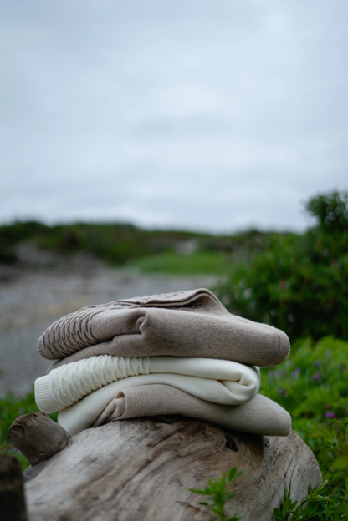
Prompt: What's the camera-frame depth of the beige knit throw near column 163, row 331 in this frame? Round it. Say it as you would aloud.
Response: Eighty-one centimetres.

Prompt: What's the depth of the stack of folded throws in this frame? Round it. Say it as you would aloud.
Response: Eighty-five centimetres.

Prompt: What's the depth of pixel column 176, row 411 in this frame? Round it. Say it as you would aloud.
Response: Eighty-six centimetres.

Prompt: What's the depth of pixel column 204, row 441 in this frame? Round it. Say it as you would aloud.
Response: Eighty-six centimetres.

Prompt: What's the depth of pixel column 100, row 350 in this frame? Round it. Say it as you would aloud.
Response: Eighty-seven centimetres.

